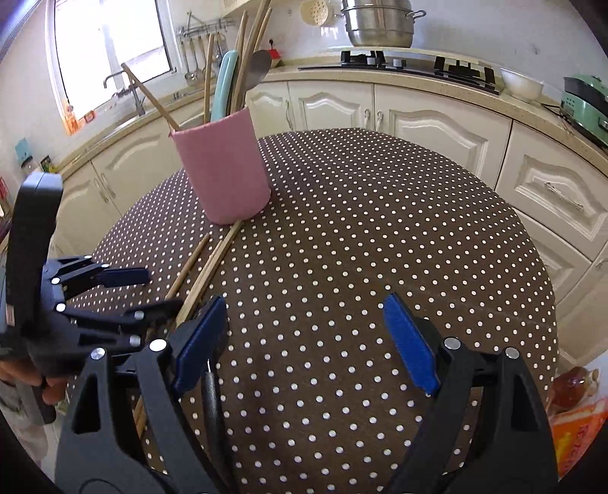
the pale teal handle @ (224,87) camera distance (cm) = 20
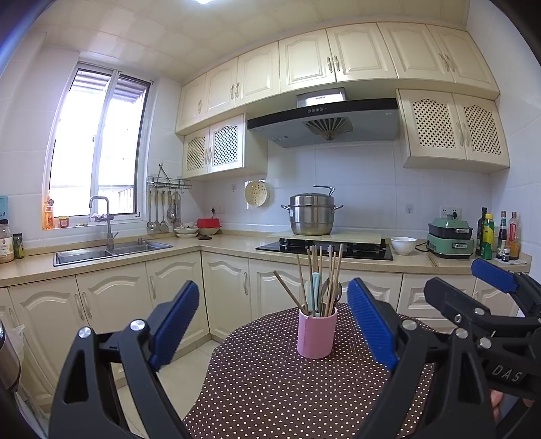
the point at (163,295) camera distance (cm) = 107
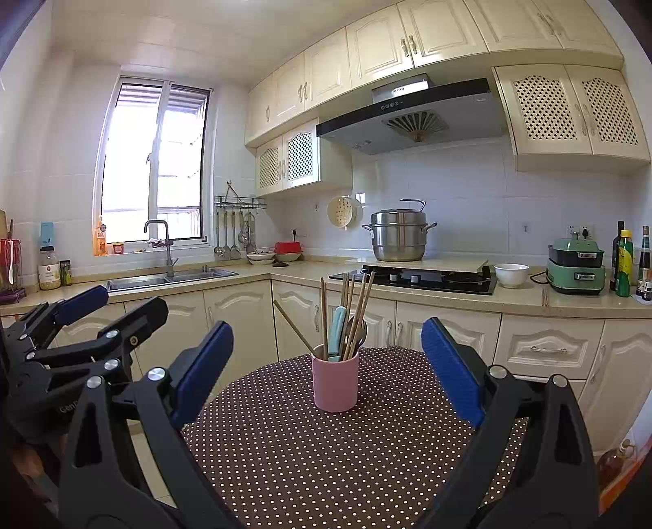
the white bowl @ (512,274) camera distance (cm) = 75
